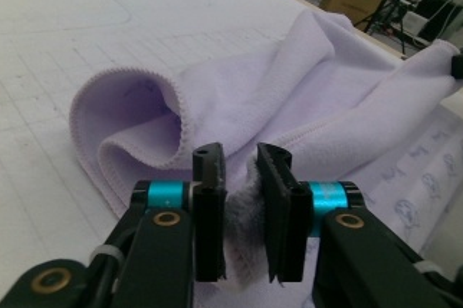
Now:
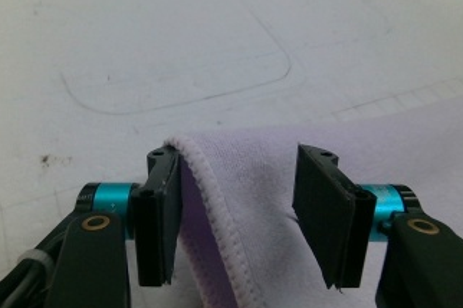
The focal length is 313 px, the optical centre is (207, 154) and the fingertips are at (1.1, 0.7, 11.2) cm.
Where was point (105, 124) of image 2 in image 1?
out of view
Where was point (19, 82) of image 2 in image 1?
out of view
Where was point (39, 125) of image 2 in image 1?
out of view
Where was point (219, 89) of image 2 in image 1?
[75, 26]
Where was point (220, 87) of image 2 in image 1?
[76, 24]
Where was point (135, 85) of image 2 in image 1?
[11, 21]
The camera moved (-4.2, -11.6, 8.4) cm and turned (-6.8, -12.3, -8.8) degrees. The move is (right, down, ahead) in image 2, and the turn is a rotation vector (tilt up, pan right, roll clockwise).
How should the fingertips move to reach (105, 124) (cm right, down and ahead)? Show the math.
Match in image 1: out of view, so can't triangulate
Depth ≈ 15.1 cm
Right of the camera = (x − centre x) × depth ÷ focal length = (105 − 207) × 15.1 ÷ 313 = -4.9 cm
Down from the camera = (y − centre y) × depth ÷ focal length = (124 − 154) × 15.1 ÷ 313 = -1.4 cm
From the fingertips = (right, down, depth) − fingertips = (-4.9, -1.4, 15.1) − (1.1, 0.7, 11.2) = (-6.0, -2.1, 3.9) cm
Between the fingers? no
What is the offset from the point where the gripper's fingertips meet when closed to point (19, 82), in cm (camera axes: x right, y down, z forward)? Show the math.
Match in image 1: out of view, so can't triangulate
Depth ≈ 15.6 cm
Right of the camera = (x − centre x) × depth ÷ focal length = (19 − 207) × 15.6 ÷ 313 = -9.4 cm
Down from the camera = (y − centre y) × depth ÷ focal length = (82 − 154) × 15.6 ÷ 313 = -3.6 cm
From the fingertips = (right, down, depth) − fingertips = (-9.4, -3.6, 15.6) − (1.1, 0.7, 11.2) = (-10.5, -4.3, 4.4) cm
Between the fingers? no
